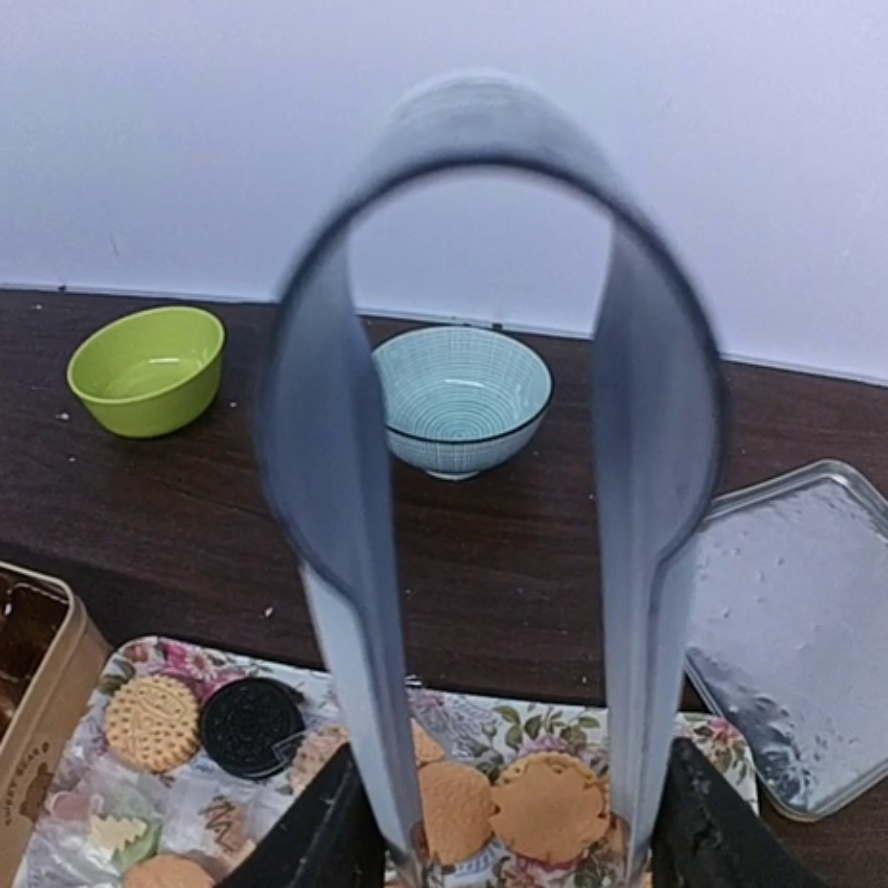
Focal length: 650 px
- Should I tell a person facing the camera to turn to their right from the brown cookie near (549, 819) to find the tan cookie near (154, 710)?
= yes
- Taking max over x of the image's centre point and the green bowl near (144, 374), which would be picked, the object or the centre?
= the centre
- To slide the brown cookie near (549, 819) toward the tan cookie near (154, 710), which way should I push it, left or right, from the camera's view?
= left
